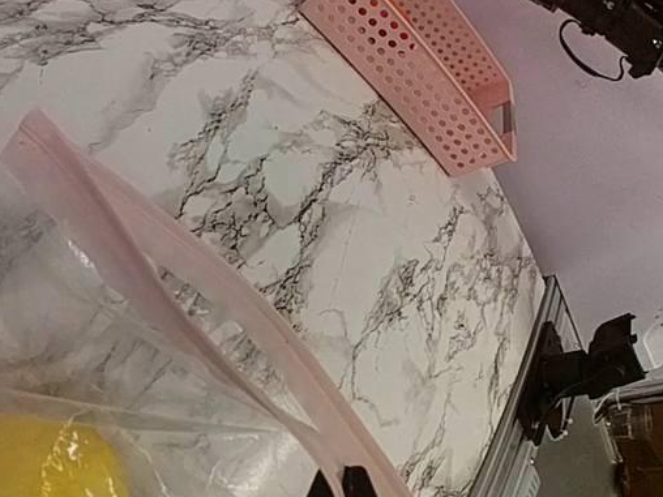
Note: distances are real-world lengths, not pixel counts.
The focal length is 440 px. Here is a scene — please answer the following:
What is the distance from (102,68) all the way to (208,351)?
7.58 inches

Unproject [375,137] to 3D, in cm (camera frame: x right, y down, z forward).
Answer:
(4.4, -11.1, 43.1)

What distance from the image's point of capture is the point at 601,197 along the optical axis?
23.40 inches

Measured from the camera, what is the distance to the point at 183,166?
0.27 m

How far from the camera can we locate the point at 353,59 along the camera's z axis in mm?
433

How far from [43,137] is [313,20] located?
30.2 centimetres

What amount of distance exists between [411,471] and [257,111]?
314 mm

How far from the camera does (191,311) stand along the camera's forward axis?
24.3cm

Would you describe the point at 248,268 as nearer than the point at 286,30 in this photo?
Yes

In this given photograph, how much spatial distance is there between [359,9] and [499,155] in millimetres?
221

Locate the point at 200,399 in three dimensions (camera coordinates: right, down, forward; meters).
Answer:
(-0.073, 0.084, 0.228)

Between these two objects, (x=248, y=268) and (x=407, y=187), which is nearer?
(x=248, y=268)

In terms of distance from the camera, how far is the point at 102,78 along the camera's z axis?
242 millimetres

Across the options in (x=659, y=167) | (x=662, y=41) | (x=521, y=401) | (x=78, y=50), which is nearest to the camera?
(x=78, y=50)

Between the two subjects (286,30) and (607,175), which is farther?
(607,175)

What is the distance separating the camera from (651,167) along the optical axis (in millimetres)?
531

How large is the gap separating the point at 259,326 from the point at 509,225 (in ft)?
1.54

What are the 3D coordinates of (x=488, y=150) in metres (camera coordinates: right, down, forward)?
(0.175, -0.110, 0.463)

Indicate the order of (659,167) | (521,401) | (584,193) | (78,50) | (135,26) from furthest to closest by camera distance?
(584,193) → (659,167) → (521,401) → (135,26) → (78,50)

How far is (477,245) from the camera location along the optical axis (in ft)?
1.69

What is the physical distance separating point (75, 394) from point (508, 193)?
26.23 inches

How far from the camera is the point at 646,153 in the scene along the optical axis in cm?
52.7

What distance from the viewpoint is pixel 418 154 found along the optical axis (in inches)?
18.87
